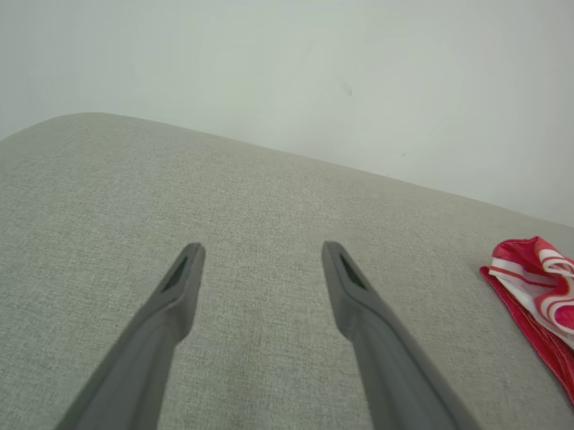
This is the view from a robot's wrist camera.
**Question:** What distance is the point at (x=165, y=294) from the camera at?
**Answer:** Approx. 8 cm

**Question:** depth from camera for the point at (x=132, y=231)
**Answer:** Approx. 22 cm

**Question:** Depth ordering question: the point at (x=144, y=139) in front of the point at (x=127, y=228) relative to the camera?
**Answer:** No

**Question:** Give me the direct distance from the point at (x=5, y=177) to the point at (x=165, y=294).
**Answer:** Approx. 29 cm

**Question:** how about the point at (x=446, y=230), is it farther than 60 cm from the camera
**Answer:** No

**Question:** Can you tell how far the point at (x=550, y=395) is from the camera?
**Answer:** Approx. 21 cm

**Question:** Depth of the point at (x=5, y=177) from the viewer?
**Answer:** Approx. 24 cm

